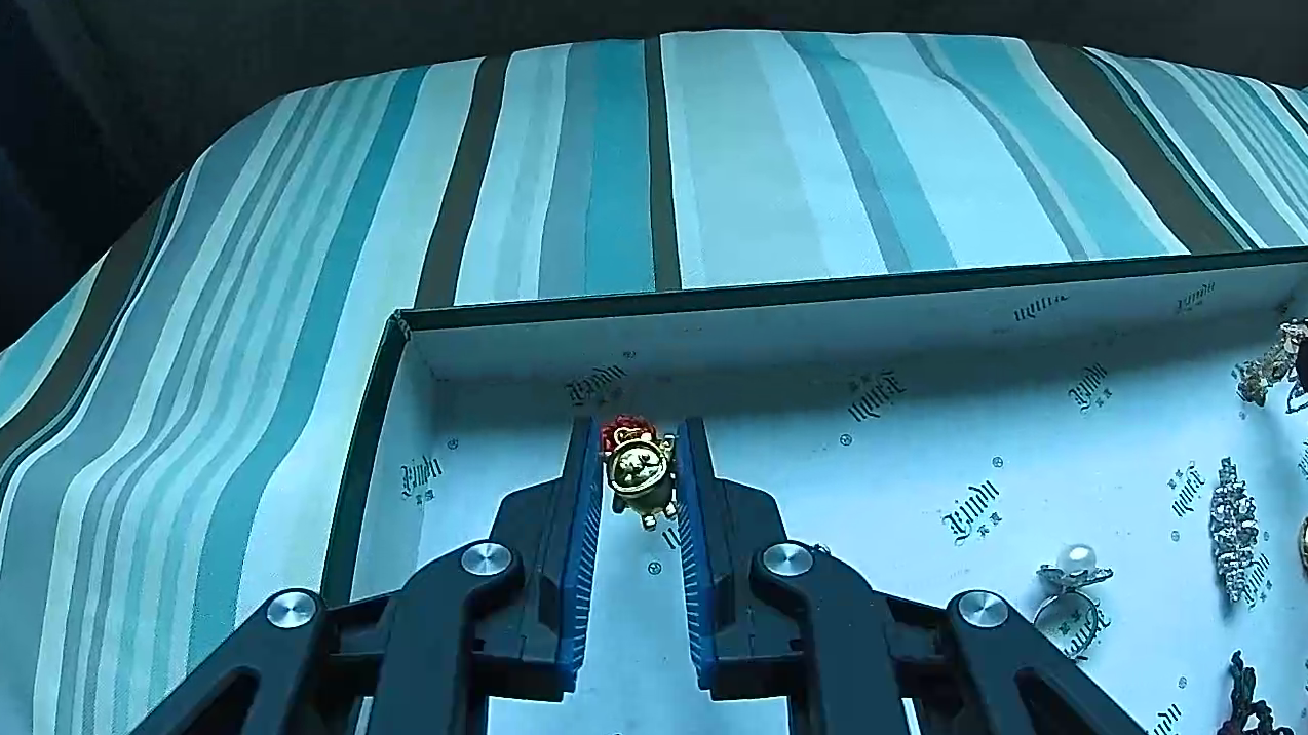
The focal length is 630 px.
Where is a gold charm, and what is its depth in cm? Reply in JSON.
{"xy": [637, 452], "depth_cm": 12.5}
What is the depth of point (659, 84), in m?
0.291
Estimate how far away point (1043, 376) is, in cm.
16.1
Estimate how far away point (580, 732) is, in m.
0.118
